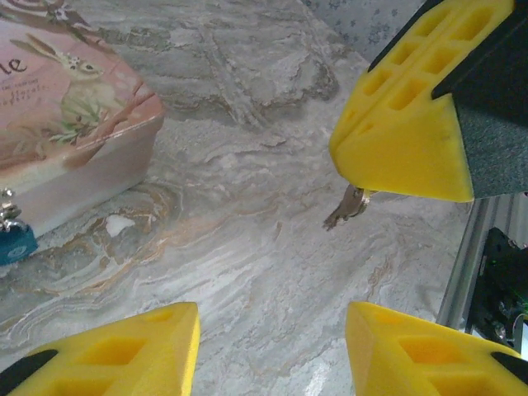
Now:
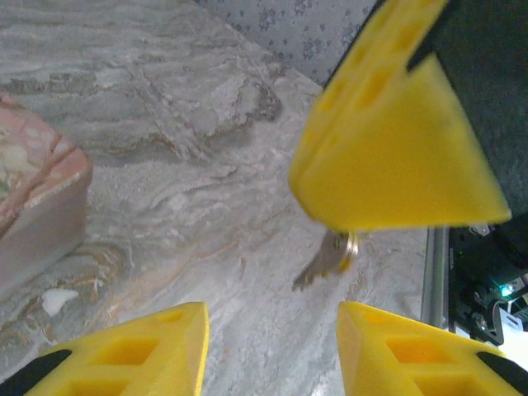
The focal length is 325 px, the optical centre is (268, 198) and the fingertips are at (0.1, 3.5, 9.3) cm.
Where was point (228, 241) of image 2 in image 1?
[268, 204]
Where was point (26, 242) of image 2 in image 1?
[104, 168]
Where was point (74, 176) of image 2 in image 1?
[150, 119]
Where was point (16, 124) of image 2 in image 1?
[108, 66]
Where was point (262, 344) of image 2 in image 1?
[284, 301]
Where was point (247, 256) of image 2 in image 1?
[284, 222]
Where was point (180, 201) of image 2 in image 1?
[230, 161]
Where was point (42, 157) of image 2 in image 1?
[126, 98]
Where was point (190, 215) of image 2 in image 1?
[238, 175]
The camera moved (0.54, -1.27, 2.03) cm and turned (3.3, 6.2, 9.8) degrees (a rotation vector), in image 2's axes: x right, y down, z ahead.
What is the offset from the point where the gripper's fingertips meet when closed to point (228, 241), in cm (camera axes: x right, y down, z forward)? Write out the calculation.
In image 1: (268, 204)
Lens distortion: small
Corrected for the turn = (268, 204) rotated by (-3.3, -6.2, -9.8) degrees = (235, 226)
Disparity in y = 226 - 241 = -15 px
Pixels from centre = 226 - 198 = 28 px
Depth = (focal length * move down - pixels from centre * move ahead) / disparity = (325 * (-1.27) - 28 * 2.03) / (-15) = (-412.75 - 56.84) / (-15) = -469.59 / (-15) = 31.3 cm
Right of the camera = (x - centre x) * depth / focal length = (228 - 268) * 31.3 / 325 = -3.9 cm
Down from the camera = (y - centre y) * depth / focal length = (241 - 198) * 31.3 / 325 = 4.1 cm
Offset = (right, down, depth) - fingertips = (-3.9, 4.1, 31.3) - (0.1, 3.5, 9.3) = (-4.0, 0.6, 22.0) cm
Between the fingers? no
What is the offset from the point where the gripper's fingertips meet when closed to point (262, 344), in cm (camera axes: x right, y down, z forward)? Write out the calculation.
In image 1: (284, 301)
Lens distortion: small
Corrected for the turn = (284, 301) rotated by (-3.3, -6.2, -9.8) degrees = (268, 320)
Disparity in y = 320 - 344 = -24 px
Pixels from centre = 320 - 198 = 122 px
Depth = (focal length * move down - pixels from centre * move ahead) / disparity = (325 * (-1.27) - 122 * 2.03) / (-24) = (-412.75 - 247.66) / (-24) = -660.41 / (-24) = 27.5 cm
Right of the camera = (x - centre x) * depth / focal length = (262 - 268) * 27.5 / 325 = -0.5 cm
Down from the camera = (y - centre y) * depth / focal length = (344 - 198) * 27.5 / 325 = 12.4 cm
Offset = (right, down, depth) - fingertips = (-0.5, 12.4, 27.5) - (0.1, 3.5, 9.3) = (-0.6, 8.9, 18.2) cm
Between the fingers? no
